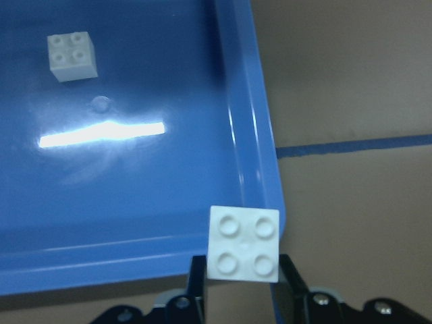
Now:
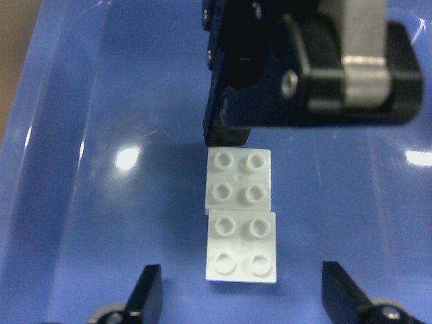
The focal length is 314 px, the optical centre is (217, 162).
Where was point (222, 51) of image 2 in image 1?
out of view
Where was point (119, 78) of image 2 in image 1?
out of view
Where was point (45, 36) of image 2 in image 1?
out of view
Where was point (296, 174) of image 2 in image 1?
[118, 52]
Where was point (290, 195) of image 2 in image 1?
[113, 64]
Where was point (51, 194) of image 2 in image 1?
out of view
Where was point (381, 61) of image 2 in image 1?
out of view
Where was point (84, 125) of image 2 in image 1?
out of view
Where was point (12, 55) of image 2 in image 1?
out of view
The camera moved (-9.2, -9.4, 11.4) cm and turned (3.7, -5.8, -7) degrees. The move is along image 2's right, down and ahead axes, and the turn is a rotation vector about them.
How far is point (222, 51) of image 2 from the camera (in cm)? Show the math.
Match in image 1: out of view, so can't triangulate
Depth by eye: about 10.4 cm
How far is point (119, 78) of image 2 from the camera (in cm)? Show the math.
Match in image 1: out of view, so can't triangulate
Depth by eye: about 19.3 cm
